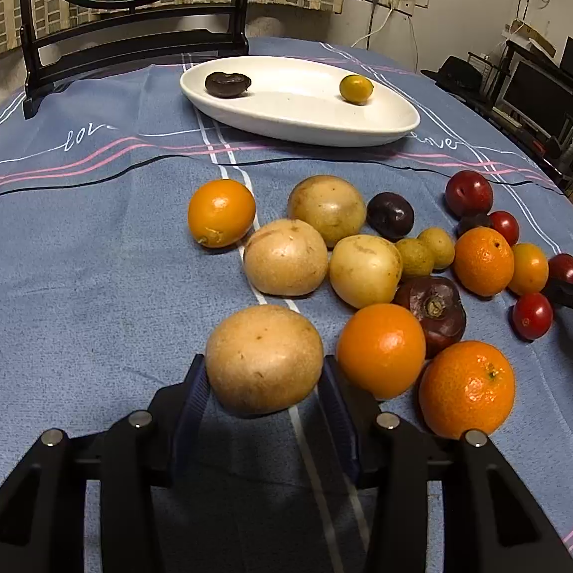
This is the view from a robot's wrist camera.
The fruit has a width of 0.042 meters.
